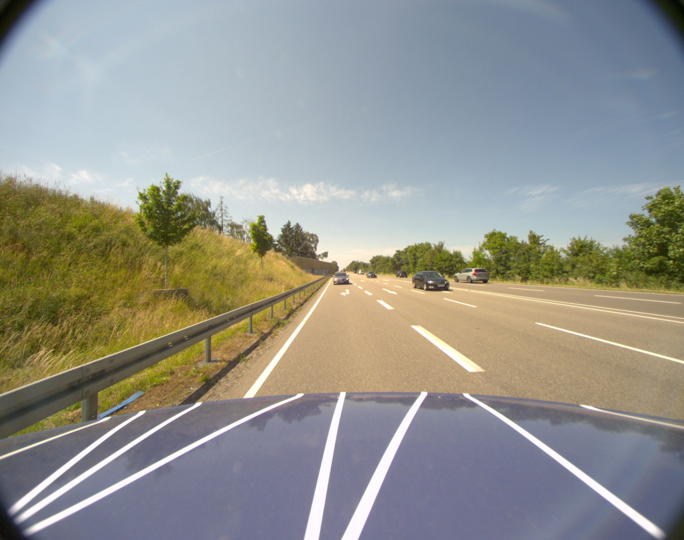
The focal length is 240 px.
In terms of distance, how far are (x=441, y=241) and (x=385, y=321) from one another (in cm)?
4860

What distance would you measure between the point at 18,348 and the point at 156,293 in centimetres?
452

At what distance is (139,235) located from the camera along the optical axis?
11917mm

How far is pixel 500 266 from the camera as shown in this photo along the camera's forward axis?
3112cm

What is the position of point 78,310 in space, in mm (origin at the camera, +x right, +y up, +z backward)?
(-8278, -1173, -7503)

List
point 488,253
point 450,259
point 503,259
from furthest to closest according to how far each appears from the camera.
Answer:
point 450,259
point 488,253
point 503,259

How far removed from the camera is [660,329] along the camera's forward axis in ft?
19.8

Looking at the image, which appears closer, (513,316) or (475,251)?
(513,316)

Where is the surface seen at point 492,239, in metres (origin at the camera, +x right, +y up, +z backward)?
(20.55, 4.61, -33.19)

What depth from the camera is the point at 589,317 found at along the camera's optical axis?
758cm

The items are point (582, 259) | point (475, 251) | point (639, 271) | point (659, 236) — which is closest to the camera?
point (659, 236)

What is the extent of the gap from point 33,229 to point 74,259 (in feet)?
4.73

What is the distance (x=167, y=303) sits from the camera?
9.86 metres

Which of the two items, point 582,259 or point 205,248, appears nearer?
point 205,248

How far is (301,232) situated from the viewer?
260ft

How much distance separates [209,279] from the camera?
13.6m

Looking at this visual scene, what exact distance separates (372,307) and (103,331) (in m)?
9.23

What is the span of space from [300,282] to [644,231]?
96.5 ft

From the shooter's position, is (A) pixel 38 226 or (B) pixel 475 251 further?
(B) pixel 475 251

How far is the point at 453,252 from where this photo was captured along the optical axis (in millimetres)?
47686

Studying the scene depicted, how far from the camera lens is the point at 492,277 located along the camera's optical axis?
2330 centimetres

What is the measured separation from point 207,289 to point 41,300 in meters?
5.98

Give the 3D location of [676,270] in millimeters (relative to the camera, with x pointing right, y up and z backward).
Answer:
(21611, 159, -15581)
